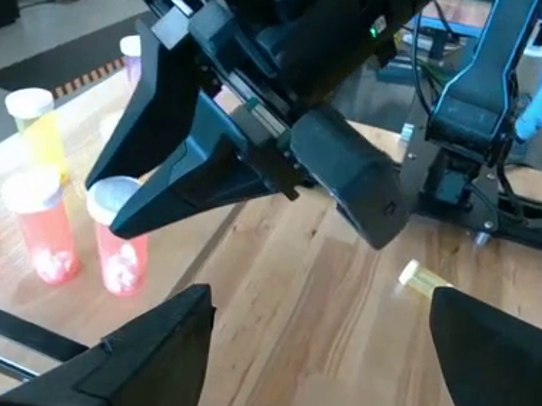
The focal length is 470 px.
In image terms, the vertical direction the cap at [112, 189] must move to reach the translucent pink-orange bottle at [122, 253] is down.
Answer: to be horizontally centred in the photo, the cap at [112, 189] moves right.
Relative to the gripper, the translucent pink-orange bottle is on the left.
